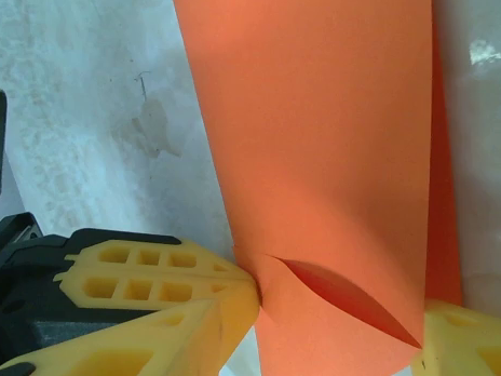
How far is the creased bright orange paper sheet @ <302, 4> from the end effector fingertips?
=> The gap from the gripper tips to the creased bright orange paper sheet @ <302, 4> is around 72 millimetres.
